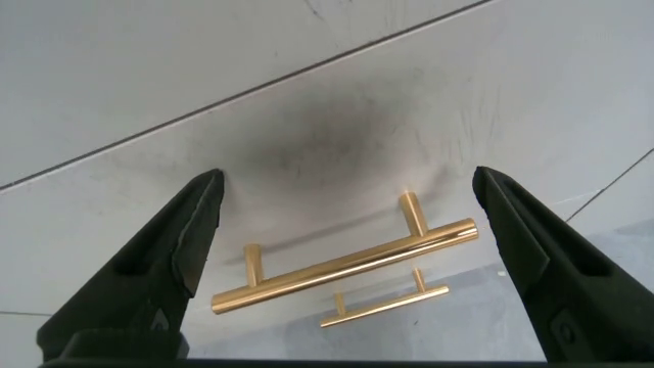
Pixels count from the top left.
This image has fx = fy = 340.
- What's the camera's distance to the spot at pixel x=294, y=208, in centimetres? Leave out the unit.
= 18.0
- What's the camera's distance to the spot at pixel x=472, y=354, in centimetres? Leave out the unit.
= 53.4
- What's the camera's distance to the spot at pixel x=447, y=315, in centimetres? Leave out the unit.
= 57.3
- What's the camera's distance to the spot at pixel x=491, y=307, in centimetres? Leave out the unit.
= 55.9
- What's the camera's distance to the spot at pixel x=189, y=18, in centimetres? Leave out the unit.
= 9.3
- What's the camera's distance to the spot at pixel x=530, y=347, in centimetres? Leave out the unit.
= 51.5
